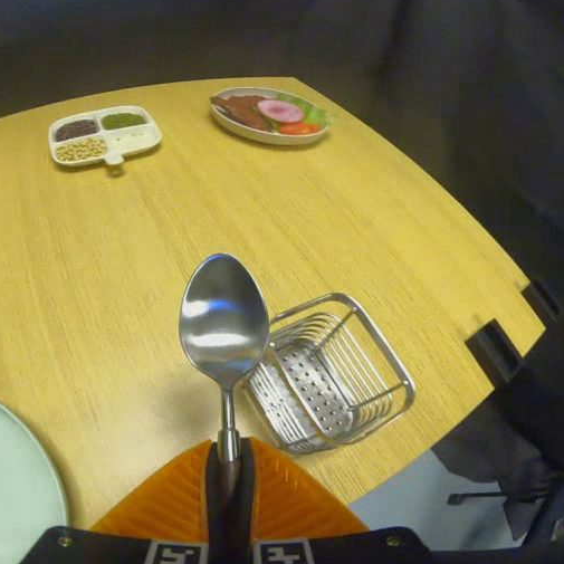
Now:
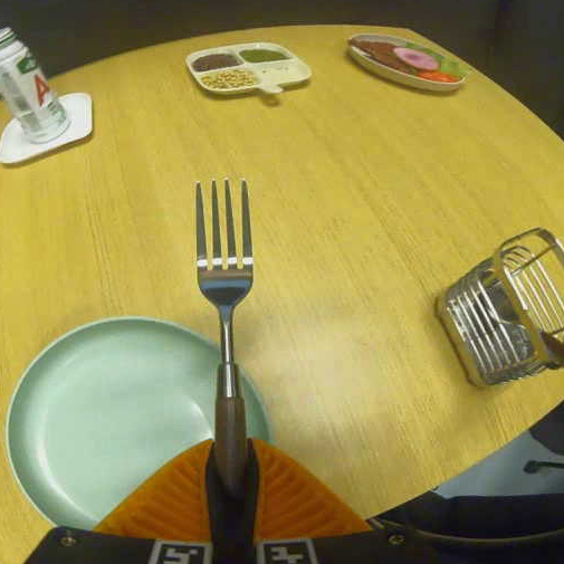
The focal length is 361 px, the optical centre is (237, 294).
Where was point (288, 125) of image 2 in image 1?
[124, 197]
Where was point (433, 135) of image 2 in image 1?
[276, 194]
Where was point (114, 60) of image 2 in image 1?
out of view
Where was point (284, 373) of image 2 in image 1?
[87, 443]
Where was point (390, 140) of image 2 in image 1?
[223, 204]
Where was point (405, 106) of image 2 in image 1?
[254, 165]
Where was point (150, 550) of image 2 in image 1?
on the gripper
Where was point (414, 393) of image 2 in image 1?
hidden
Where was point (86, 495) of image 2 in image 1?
out of view
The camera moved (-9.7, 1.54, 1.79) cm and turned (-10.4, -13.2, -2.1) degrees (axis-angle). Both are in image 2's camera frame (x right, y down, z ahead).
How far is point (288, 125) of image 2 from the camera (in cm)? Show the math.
Same point in image 1: (124, 197)
Lens distortion: too large to triangulate
Estimated depth ~ 36.7 cm
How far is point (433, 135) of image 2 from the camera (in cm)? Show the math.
Same point in image 1: (276, 194)
Lens distortion: too large to triangulate
Estimated depth ~ 35.9 cm
